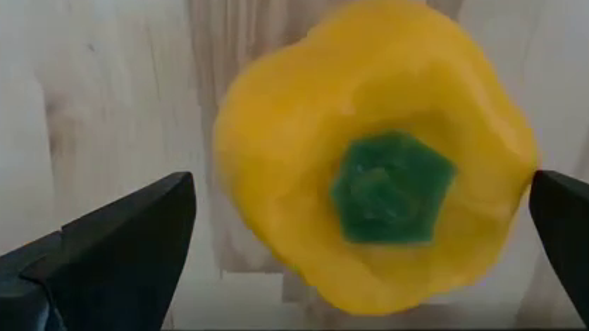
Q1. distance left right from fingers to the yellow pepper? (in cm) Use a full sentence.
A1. The TCP must translate sideways to align with the yellow pepper, by 0.2 cm right.

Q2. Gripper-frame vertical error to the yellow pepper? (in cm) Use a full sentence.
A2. The gripper-frame vertical offset from the gripper line to the yellow pepper comes out to 1.0 cm up.

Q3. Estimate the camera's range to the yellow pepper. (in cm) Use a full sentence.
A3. Looking through the camera, the yellow pepper is about 10.8 cm away.

